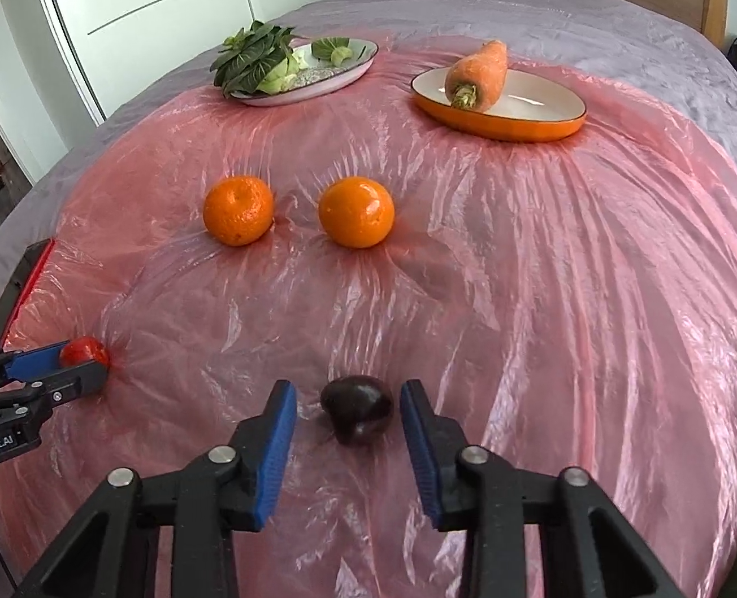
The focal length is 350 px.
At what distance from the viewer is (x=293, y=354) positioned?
0.15 meters

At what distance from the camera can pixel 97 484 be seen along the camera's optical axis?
4.51 inches

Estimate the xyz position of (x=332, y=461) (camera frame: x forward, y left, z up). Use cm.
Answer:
(12.0, 1.3, -6.1)

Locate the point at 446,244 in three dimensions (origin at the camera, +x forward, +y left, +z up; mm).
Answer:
(171, -39, 27)

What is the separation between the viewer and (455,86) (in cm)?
24.5

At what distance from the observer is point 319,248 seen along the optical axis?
0.19m

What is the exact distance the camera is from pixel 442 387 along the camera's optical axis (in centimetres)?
13.1

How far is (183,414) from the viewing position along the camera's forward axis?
0.450 ft

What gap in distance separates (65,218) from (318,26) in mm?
559

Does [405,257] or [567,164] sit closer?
[405,257]

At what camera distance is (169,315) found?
173mm

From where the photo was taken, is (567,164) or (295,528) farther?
(567,164)

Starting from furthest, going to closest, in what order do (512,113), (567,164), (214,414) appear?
(512,113), (567,164), (214,414)

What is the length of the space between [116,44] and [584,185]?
112.0 centimetres

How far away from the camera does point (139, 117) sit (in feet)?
1.22

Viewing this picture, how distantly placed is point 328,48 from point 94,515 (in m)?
0.54

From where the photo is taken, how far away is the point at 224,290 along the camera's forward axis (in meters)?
0.18

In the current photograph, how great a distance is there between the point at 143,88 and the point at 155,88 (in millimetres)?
470

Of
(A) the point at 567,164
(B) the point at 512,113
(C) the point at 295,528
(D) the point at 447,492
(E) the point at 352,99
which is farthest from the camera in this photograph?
(E) the point at 352,99

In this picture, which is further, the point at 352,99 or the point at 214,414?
the point at 352,99

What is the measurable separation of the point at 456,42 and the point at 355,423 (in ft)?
1.52

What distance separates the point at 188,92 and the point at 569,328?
1.465 feet

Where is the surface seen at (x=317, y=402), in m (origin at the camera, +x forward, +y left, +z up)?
(0.135, 0.020, -0.042)
